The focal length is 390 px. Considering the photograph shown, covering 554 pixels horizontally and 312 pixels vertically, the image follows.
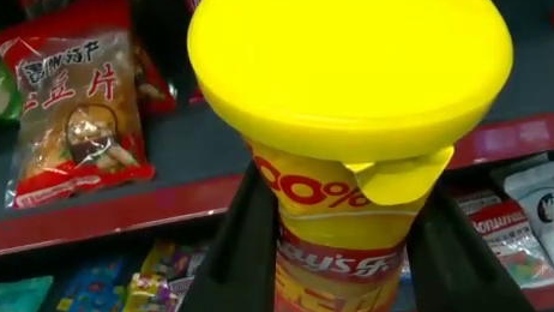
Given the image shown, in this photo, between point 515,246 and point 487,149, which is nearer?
point 487,149

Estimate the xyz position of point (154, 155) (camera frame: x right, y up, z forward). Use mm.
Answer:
(-154, 0, 506)

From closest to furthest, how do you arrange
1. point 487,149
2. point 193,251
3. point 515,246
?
point 487,149 → point 515,246 → point 193,251

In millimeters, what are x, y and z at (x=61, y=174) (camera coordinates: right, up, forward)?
(-254, -23, 480)

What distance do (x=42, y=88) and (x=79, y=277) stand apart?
21.22 inches

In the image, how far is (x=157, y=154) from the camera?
50.4 cm

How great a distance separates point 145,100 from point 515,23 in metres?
0.541

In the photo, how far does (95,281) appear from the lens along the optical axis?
88.7cm

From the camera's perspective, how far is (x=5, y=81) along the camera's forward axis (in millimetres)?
624

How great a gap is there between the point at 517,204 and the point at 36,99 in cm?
83.4

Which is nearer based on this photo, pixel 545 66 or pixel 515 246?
pixel 545 66

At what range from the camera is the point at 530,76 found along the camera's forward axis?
438 millimetres

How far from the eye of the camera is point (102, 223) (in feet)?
1.546

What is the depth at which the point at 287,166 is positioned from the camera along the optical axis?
0.079 metres

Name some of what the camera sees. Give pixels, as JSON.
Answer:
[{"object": "yellow lid", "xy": [345, 54]}]

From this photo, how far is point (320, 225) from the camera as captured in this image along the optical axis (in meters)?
0.091

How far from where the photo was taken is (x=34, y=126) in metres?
0.524
